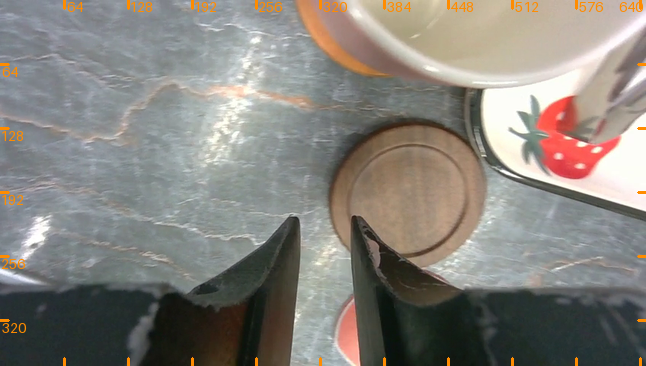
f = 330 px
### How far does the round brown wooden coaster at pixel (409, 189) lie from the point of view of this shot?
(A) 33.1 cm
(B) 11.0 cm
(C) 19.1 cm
C

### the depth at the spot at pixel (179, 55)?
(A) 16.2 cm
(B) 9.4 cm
A

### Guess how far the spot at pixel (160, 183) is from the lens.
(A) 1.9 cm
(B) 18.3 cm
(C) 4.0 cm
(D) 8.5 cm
B

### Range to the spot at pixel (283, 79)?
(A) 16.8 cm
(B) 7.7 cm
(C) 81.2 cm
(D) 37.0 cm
A

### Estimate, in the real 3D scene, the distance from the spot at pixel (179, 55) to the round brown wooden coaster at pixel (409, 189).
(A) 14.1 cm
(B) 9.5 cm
A

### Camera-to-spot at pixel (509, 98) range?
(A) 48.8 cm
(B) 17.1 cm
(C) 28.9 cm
B

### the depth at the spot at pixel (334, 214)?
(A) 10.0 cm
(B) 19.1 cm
B

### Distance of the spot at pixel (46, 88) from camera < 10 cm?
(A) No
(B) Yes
A

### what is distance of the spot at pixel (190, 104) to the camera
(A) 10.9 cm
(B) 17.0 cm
B

